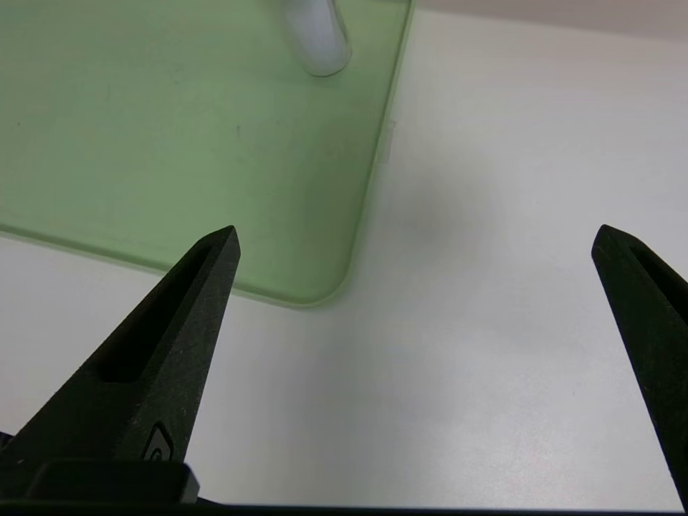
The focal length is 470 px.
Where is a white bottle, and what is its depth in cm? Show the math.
Position in the image: (324, 34)
Edges: (291, 41), (343, 25)
Size in the image = √((343 - 291)² + (41 - 25)²) = 54 px
Real size ≈ 3.5 cm
Depth = focal length × real size / size in the image = 470 × 3.5 / 54 = 30.5 cm
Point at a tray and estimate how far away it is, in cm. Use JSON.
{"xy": [130, 126], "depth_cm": 35.1}
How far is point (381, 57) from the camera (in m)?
0.33
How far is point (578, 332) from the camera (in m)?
0.29
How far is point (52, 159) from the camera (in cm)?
35.7
